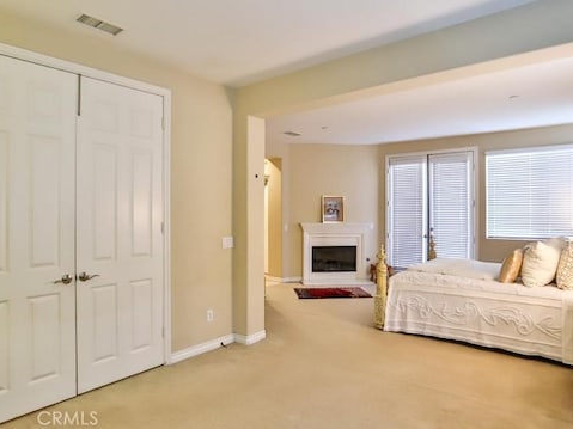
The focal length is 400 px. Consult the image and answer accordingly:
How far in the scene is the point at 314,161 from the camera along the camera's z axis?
8.01 m

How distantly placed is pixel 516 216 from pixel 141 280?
6.14 m

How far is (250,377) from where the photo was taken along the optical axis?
3.34m

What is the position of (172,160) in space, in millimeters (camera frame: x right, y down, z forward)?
(-1053, -496, 3617)

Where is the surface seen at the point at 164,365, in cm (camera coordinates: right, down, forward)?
(-111, 136, 353)

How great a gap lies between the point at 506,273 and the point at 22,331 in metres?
4.40

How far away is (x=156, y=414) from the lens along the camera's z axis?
8.83 ft

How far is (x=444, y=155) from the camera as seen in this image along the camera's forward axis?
7438mm

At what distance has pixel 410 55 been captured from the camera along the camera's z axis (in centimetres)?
309

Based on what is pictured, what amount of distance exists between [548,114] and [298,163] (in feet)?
13.3

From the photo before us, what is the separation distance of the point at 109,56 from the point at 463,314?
4.19 meters

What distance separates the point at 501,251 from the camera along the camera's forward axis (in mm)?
6958

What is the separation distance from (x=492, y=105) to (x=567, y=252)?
209 cm

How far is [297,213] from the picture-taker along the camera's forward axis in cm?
799

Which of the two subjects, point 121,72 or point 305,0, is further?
point 121,72

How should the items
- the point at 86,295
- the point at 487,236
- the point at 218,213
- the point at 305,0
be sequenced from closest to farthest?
the point at 305,0, the point at 86,295, the point at 218,213, the point at 487,236

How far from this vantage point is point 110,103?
3.14 meters

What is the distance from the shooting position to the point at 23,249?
2.63m

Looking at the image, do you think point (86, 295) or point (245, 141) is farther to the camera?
point (245, 141)

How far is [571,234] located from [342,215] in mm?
3691

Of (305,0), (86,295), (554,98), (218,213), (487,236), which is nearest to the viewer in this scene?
(305,0)

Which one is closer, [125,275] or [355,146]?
[125,275]

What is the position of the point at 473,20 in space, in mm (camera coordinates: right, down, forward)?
(1272, -1329, 2808)
